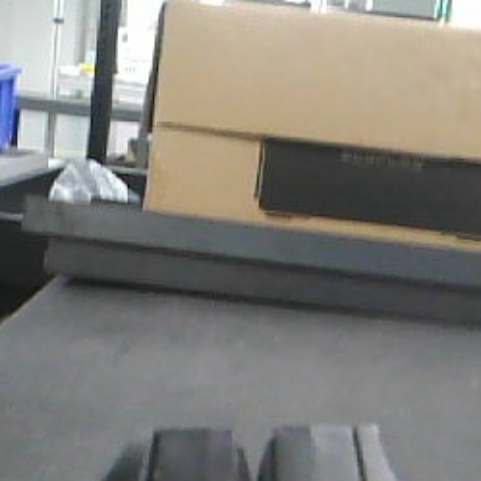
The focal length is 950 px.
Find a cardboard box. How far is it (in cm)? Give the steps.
Pixel: (350, 124)
Edge pixels: (373, 237), (397, 20)
Size in pixels = √((397 - 373)² + (237 - 20)²) = 218 px
True size ≈ 22.3 cm
Depth = focal length × true size / size in pixels = 950 × 22.3 / 218 = 97.2 cm
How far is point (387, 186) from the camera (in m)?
0.98
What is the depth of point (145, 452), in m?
0.10
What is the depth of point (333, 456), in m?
0.10
